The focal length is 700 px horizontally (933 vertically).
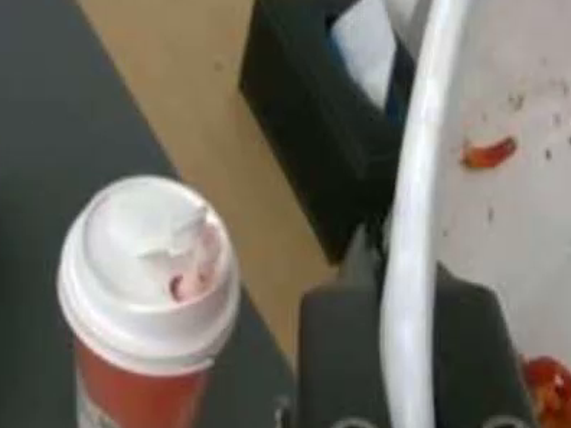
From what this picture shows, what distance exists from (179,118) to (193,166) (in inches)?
1.96

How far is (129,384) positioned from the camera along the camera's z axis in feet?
1.10

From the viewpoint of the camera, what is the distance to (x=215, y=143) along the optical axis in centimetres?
69.4

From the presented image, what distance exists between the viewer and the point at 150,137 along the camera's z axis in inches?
26.45

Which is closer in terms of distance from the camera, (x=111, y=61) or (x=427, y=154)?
(x=427, y=154)

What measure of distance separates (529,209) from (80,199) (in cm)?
49.3

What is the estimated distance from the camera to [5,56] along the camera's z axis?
2.221 ft

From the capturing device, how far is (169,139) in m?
0.68

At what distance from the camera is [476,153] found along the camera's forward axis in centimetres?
17.5

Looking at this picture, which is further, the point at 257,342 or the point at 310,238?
the point at 310,238

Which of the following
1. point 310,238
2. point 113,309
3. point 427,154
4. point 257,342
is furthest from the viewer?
point 310,238

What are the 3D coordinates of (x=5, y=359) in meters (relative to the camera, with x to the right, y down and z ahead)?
(-0.201, 0.079, 0.508)

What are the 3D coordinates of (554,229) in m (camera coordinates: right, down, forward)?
(0.071, 0.003, 0.179)

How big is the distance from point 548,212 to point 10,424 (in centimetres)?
41.4

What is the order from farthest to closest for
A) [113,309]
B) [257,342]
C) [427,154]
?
[257,342] → [113,309] → [427,154]

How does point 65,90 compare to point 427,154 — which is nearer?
point 427,154

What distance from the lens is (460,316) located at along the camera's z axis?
0.386ft

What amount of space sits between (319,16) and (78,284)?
1.347 feet

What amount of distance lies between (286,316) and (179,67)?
0.835 feet

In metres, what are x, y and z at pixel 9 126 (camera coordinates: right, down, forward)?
(-0.242, -0.057, 0.632)

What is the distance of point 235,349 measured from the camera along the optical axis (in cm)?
56.6

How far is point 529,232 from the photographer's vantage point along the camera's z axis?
177 mm

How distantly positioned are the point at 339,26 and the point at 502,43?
519mm
